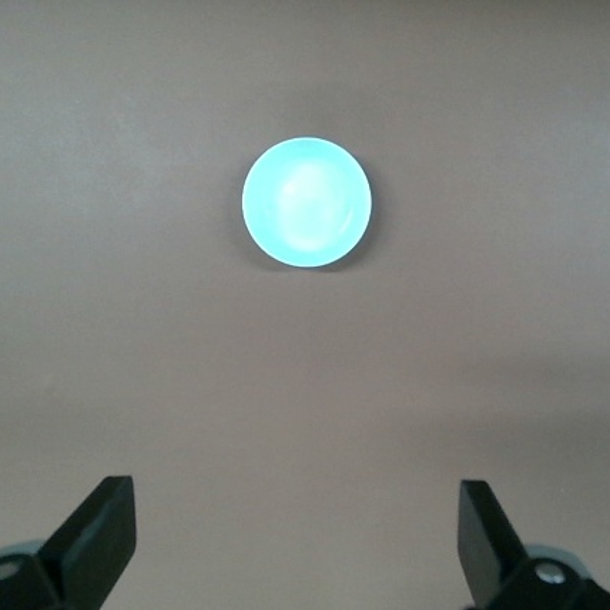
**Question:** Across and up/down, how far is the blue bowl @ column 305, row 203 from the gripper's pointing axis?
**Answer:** left: 18mm, up: 102mm

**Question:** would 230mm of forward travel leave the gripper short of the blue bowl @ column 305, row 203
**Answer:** yep

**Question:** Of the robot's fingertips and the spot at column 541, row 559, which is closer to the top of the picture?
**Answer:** the robot's fingertips

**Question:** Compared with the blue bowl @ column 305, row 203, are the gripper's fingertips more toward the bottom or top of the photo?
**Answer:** bottom

